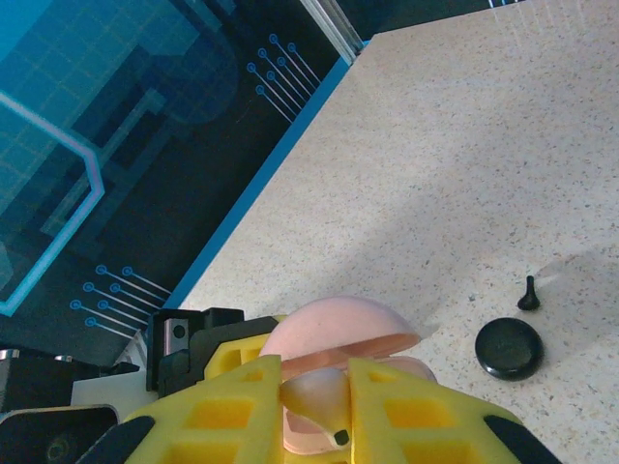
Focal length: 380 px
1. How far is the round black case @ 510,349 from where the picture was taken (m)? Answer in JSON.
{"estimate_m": 0.289}
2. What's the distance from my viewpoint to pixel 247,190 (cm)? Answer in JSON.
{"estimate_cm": 77.9}
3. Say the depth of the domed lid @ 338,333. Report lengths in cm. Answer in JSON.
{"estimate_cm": 10.0}
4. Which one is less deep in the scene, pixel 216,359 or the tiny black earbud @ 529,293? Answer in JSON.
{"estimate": "pixel 216,359"}
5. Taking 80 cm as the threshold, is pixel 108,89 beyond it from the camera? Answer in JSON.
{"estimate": false}
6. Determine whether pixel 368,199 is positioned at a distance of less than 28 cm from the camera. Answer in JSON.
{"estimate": false}
